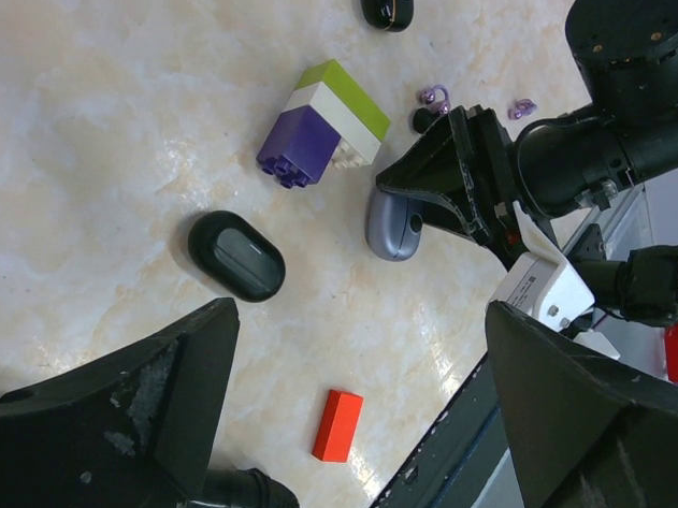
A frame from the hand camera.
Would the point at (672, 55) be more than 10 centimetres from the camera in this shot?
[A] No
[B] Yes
[B] Yes
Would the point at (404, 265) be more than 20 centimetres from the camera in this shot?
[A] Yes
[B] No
[A] Yes
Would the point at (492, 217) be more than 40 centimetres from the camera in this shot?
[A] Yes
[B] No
[B] No
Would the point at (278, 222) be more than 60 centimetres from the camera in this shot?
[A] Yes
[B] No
[B] No
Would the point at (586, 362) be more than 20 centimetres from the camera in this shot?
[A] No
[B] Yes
[A] No
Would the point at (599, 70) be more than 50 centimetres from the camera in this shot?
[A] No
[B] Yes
[A] No
